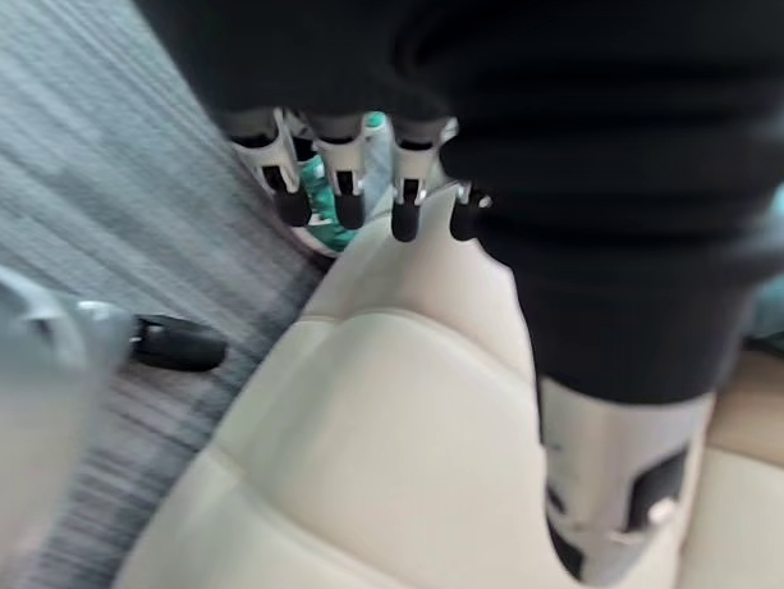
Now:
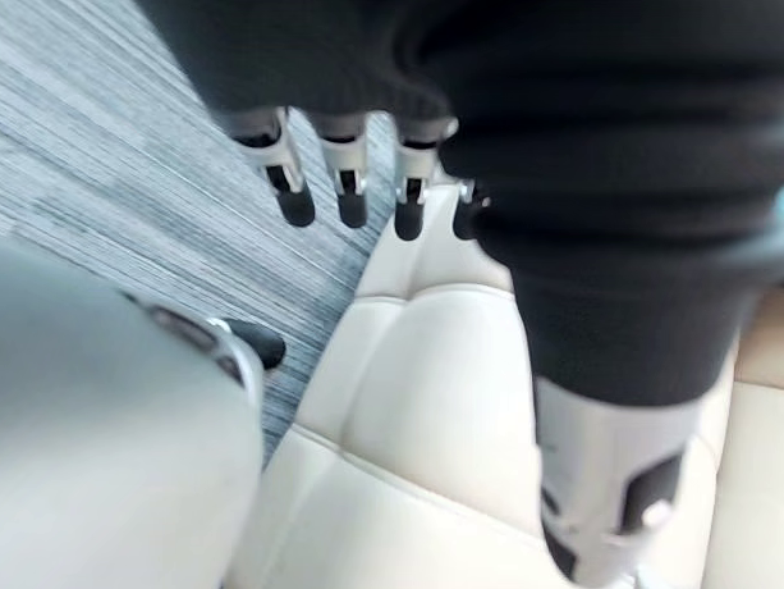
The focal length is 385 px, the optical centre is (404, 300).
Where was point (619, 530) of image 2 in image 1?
on the gripper
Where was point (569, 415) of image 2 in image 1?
on the gripper
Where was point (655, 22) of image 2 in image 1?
on the gripper
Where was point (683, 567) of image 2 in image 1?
out of view
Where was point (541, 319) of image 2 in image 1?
on the gripper
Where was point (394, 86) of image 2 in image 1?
on the gripper
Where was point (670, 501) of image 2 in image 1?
on the gripper
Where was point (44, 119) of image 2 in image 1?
out of view
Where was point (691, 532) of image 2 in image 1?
out of view
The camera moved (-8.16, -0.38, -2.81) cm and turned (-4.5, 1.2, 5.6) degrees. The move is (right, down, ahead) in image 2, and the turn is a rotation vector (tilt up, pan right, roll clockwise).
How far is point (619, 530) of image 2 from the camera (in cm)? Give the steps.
In image 1: it moves with the camera, so can't triangulate
Depth by eye: about 7.7 cm
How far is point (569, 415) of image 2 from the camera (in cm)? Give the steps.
In image 1: it moves with the camera, so can't triangulate
Depth by eye: about 6.9 cm
